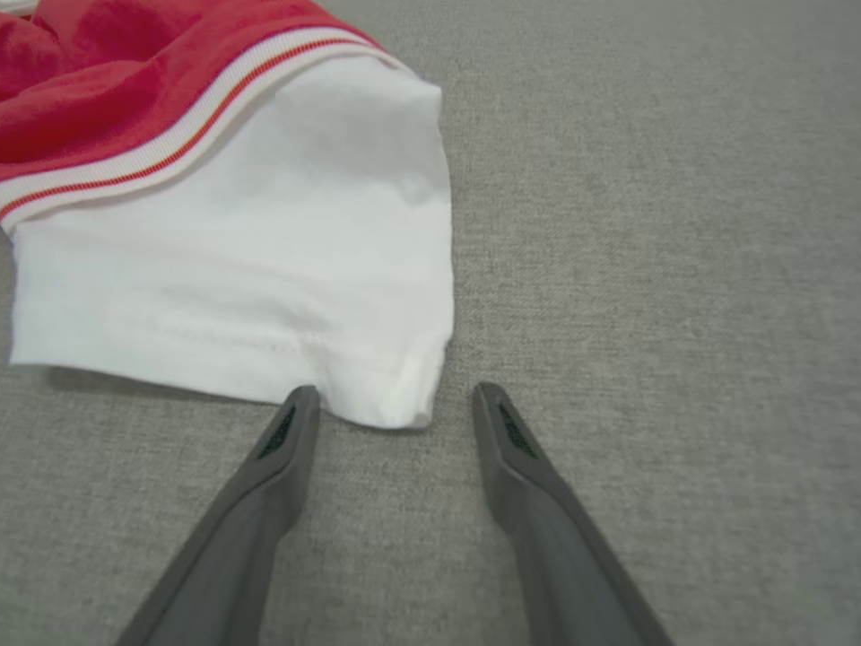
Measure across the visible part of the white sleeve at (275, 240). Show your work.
True size ≈ 12.4 cm
Endpoints: (13, 239), (450, 242)
Apparent size = √((450 − 13)² + (242 − 239)²) = 437 px
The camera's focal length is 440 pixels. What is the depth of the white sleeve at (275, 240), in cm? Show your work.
Distance = focal length × true size / apparent size = 440 × 12.4 / 437 = 12.5 cm
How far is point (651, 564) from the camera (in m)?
0.078
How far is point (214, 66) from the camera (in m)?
0.131
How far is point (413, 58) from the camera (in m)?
0.203
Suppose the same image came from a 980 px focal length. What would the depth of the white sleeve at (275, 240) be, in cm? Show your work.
Distance = focal length × true size / apparent size = 980 × 12.4 / 437 = 27.8 cm
